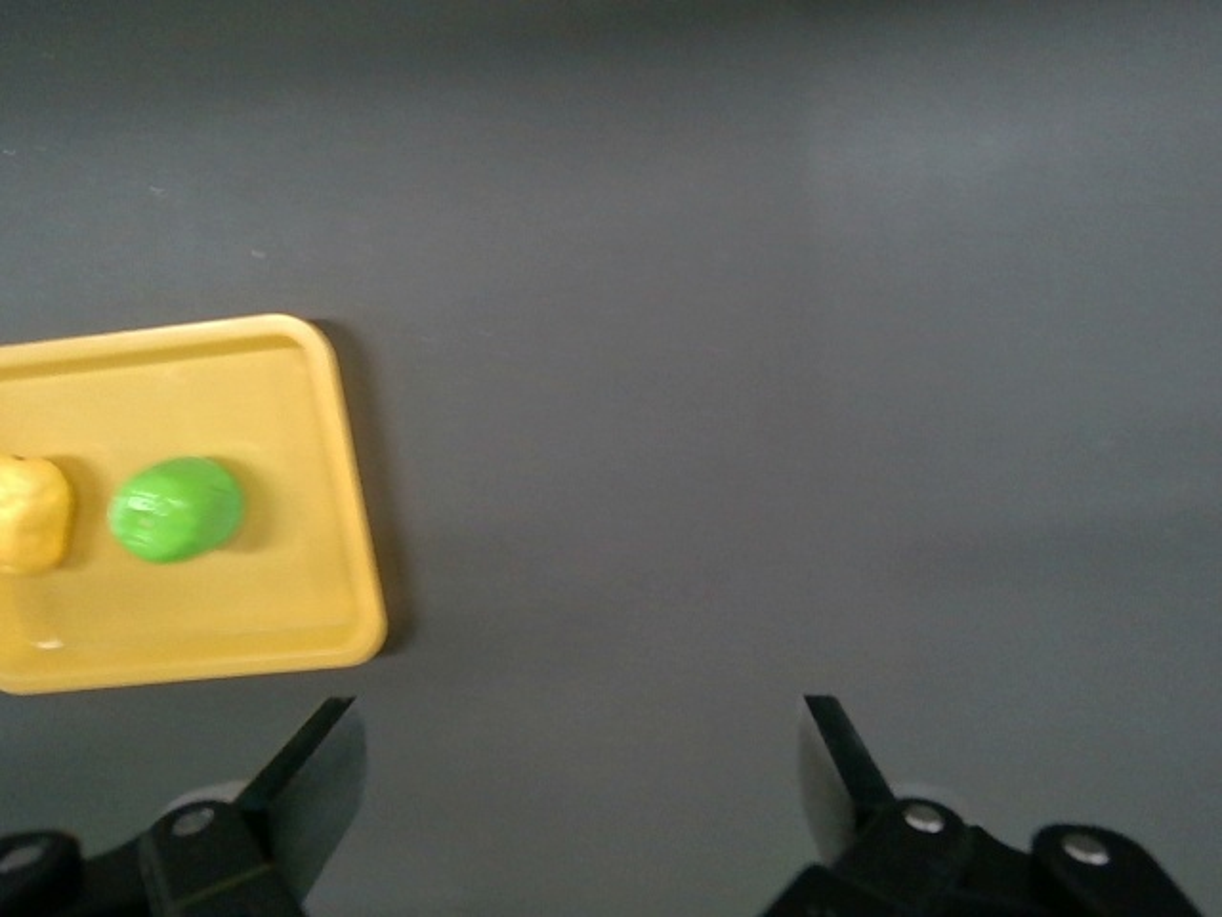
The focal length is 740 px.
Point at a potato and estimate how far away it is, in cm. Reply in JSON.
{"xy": [27, 514], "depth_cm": 53.3}
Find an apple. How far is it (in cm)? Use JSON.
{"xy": [176, 511], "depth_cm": 50.3}
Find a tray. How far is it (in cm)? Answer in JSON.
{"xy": [285, 631], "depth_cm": 58.3}
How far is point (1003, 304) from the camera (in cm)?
51.9
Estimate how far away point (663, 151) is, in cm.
50.5
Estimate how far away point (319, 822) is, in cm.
12.9
